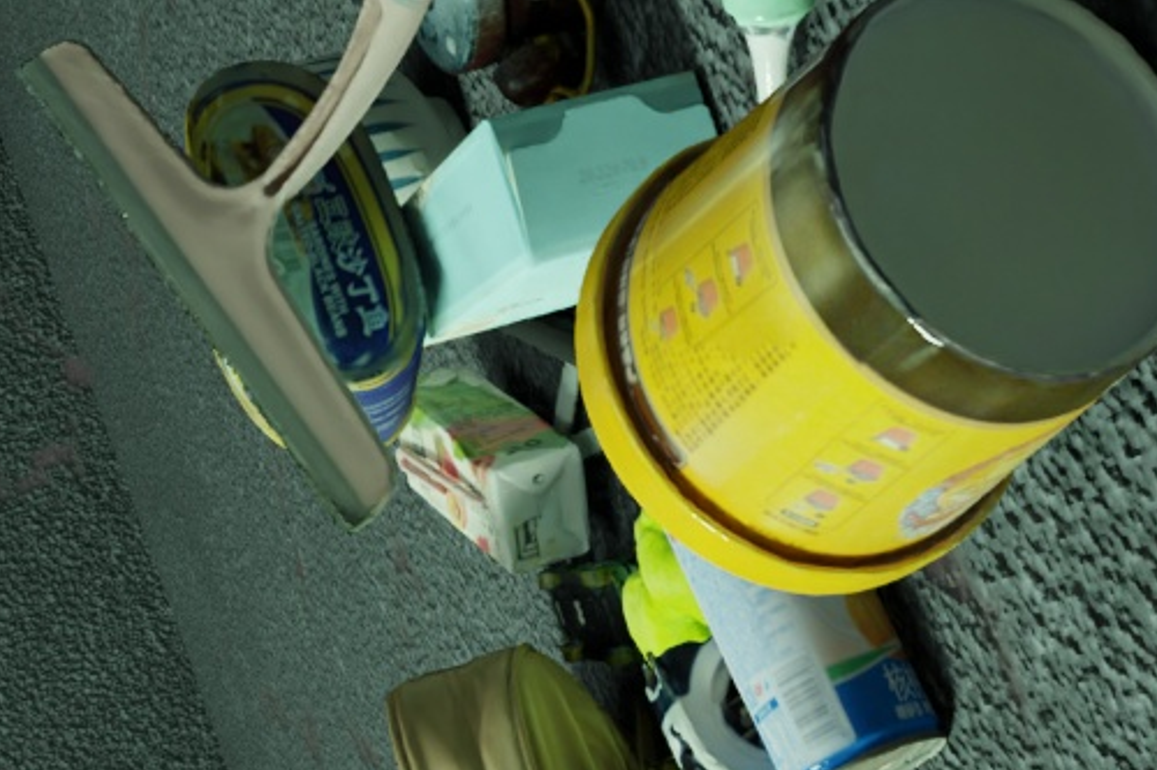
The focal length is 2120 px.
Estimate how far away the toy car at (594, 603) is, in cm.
89.2
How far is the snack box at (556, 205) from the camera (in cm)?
74.3
